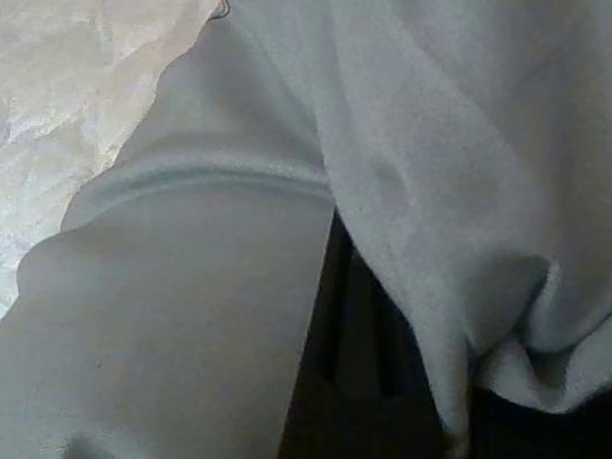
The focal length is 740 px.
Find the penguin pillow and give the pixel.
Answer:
[552,81]

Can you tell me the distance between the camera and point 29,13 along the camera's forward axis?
1.201 metres

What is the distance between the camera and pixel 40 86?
102.0 centimetres

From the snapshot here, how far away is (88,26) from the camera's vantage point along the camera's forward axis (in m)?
1.029

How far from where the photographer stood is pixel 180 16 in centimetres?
85.1

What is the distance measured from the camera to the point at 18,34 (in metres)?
1.179
